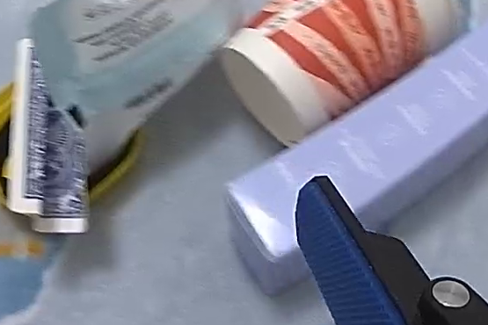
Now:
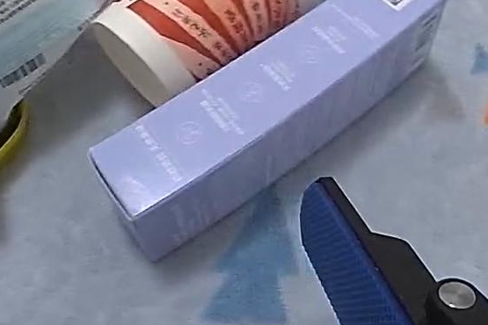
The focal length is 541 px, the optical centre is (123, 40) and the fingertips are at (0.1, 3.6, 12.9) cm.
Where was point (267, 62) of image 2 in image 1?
[404, 105]
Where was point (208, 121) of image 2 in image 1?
[348, 161]
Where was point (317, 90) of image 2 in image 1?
[449, 135]
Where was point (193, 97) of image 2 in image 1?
[333, 135]
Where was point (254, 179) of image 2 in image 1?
[377, 218]
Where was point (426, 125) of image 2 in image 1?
out of view
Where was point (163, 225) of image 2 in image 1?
[295, 263]
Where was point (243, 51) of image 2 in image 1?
[376, 89]
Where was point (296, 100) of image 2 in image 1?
[430, 145]
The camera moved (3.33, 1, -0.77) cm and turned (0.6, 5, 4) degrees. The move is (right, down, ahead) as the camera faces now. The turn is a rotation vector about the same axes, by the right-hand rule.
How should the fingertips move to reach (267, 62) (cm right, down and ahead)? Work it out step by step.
In image 1: (404, 105)
Lens distortion: too large to triangulate
Estimated depth: about 18.6 cm
Right of the camera: about 5.1 cm
Down from the camera: about 0.8 cm
Offset = (right, down, depth) - fingertips = (5.1, 0.8, 18.6) - (0.1, 3.6, 12.9) = (5.0, -2.8, 5.7) cm
Would closing now pinch that exact spot? no
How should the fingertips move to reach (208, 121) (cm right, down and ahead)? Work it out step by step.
In image 1: (348, 161)
Lens distortion: too large to triangulate
Estimated depth: about 17.6 cm
Right of the camera = (x - centre x) * depth / focal length = (208 - 123) * 17.6 / 541 = 2.8 cm
Down from the camera = (y - centre y) * depth / focal length = (121 - 40) * 17.6 / 541 = 2.6 cm
Offset = (right, down, depth) - fingertips = (2.8, 2.6, 17.6) - (0.1, 3.6, 12.9) = (2.7, -1.0, 4.7) cm
Would closing now pinch that exact spot? no
